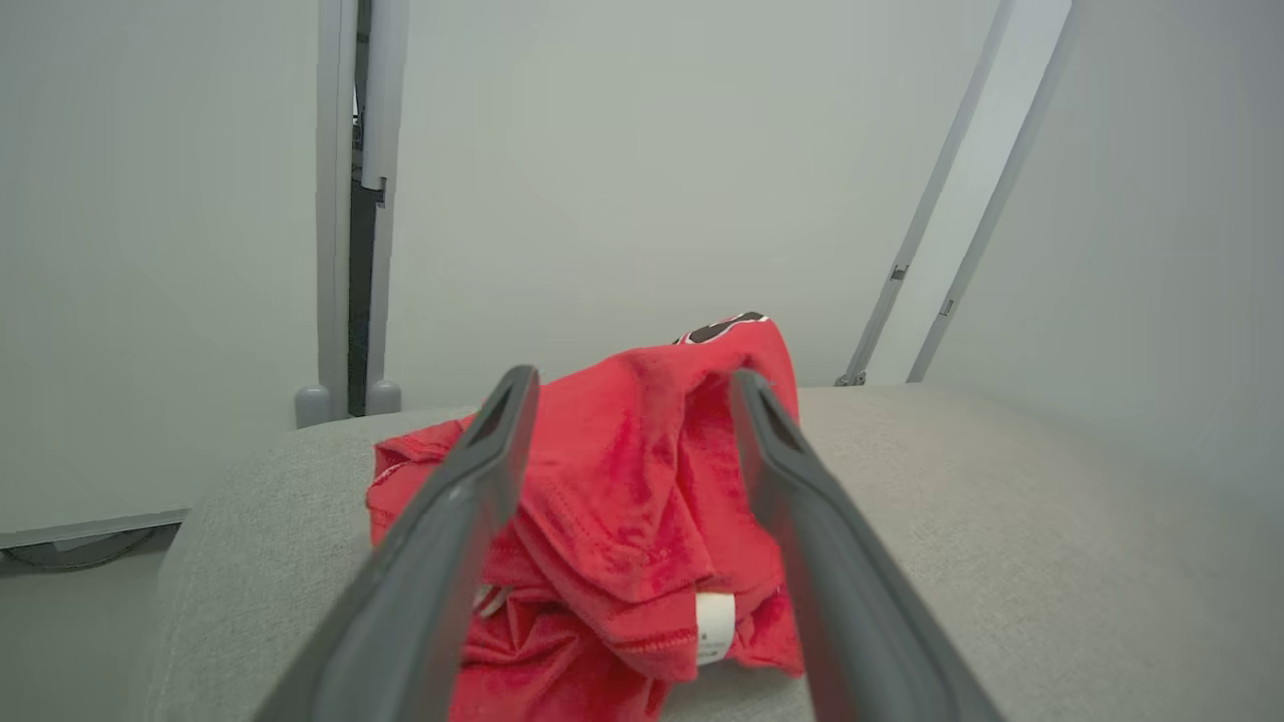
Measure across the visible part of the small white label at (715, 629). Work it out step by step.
Actual size ≈ 2.7 cm
Opposite edges: (715, 593), (715, 661)
Apparent size = 661 - 593 = 68 px
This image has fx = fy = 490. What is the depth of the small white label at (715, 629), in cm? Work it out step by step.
Depth = focal length · actual size / apparent size = 490 · 2.7 / 68 = 19.5 cm
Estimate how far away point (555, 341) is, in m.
0.761
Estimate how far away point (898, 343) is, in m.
1.219
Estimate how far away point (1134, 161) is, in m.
0.765
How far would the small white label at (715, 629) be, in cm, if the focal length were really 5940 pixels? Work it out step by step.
Depth = focal length · actual size / apparent size = 5940 · 2.7 / 68 = 235.9 cm
